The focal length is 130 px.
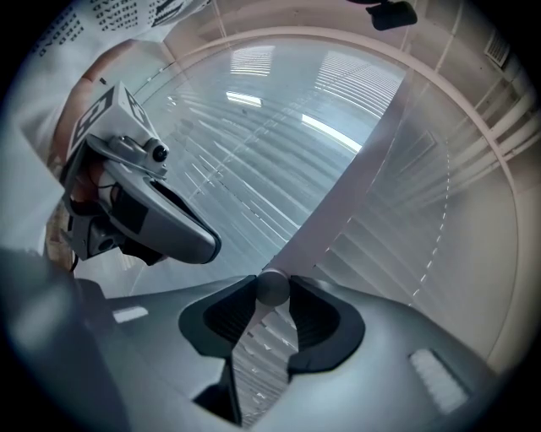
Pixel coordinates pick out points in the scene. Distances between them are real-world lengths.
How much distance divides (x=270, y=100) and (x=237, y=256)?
0.32 metres

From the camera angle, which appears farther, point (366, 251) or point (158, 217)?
point (366, 251)

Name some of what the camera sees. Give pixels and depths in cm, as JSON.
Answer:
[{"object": "wand", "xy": [271, 286], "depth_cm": 10.6}]

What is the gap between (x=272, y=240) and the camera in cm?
15.7

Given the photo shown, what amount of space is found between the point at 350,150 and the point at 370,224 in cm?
11.7

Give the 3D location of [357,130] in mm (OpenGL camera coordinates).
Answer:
(151, 146, -174)

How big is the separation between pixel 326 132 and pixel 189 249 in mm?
245

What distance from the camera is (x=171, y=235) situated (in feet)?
0.24

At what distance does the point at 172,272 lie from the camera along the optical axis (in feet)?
0.53

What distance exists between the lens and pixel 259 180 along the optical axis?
0.597 feet

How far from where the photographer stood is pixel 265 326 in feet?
0.39

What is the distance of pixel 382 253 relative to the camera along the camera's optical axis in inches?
4.81

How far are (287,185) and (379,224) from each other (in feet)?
0.43

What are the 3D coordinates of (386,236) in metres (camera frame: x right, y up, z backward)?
(0.143, -0.029, -0.125)

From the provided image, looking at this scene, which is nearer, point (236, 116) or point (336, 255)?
point (336, 255)

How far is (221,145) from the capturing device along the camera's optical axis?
0.704 ft

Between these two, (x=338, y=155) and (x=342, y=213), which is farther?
(x=338, y=155)

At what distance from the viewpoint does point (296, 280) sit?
0.316 ft
